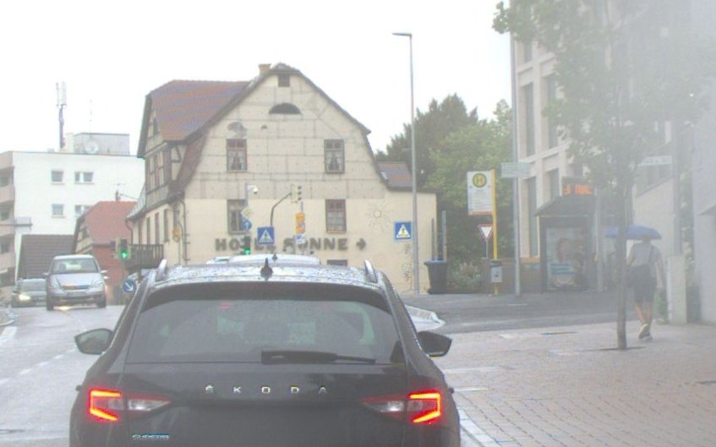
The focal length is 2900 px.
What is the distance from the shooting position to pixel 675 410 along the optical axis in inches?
1089

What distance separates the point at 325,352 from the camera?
12202 millimetres

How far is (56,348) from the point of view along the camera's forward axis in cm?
1207

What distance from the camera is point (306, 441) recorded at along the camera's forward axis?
12162 mm

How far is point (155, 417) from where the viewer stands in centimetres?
1217

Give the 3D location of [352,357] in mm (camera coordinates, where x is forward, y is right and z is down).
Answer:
(12207, -20, 559)

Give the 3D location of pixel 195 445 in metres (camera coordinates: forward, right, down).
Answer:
(12.15, -0.68, 0.93)

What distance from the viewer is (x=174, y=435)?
12144 mm

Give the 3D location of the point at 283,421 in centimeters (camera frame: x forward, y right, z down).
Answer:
(1211, -31, 82)

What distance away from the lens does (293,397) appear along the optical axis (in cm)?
1212

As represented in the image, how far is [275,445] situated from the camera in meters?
12.1

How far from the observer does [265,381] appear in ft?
40.0
